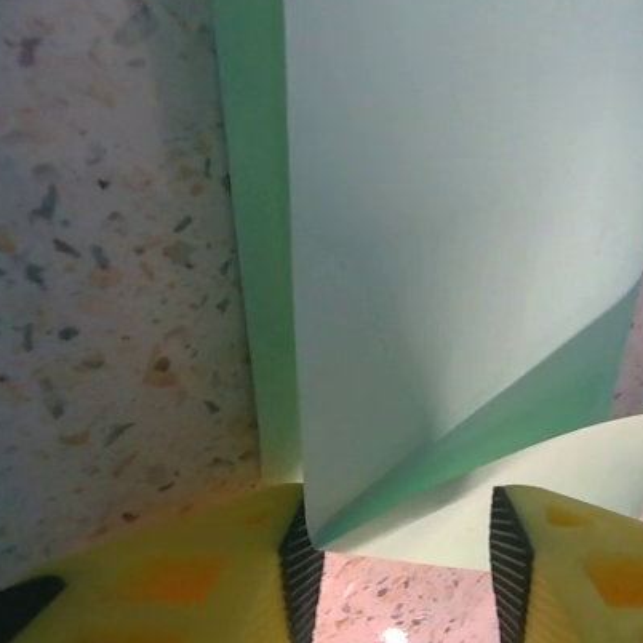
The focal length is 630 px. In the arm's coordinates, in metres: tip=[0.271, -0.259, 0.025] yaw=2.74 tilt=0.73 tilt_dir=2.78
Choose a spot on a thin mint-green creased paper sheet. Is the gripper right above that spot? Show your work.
Thin mint-green creased paper sheet: pixel (479, 191)
Spot straight below the gripper: (399, 508)
Gap right in the picture ~ 0.019 m
Gap up in the picture ~ 0.045 m
Picture right, in the arm's axes = (cos(yaw), sin(yaw)) = (cos(2.74), sin(2.74)) = (-0.920, 0.391)
Picture up, in the arm's axes = (-sin(yaw), cos(yaw)) = (-0.391, -0.920)
Move = gap right * picture right + gap up * picture up = 0.019 * (-0.920, 0.391) + 0.045 * (-0.391, -0.920) = (-0.035, -0.034) m
New position = tip + move = (0.271, -0.259) + (-0.035, -0.034) = (0.236, -0.293) m
Distance to move = sqrt((-0.035)**2 + (-0.034)**2) = 0.049 m
Lined up (within 0.02 m)? 0.049 >= 0.02, so no
